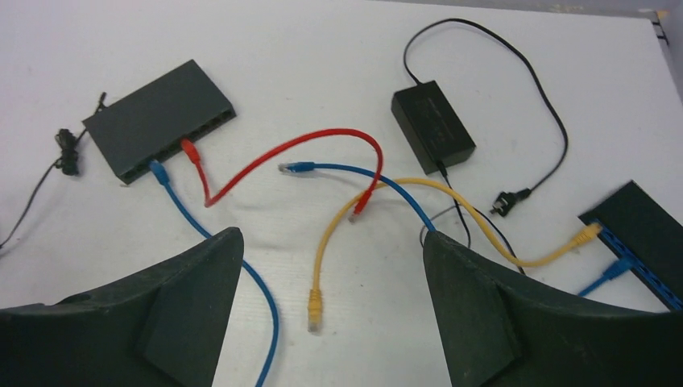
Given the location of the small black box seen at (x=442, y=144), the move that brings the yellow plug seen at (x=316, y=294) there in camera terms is 14 centimeters to the right, 16 centimeters up and 4 centimeters forward.
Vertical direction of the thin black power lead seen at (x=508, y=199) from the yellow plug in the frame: up
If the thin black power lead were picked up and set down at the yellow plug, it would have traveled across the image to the left.
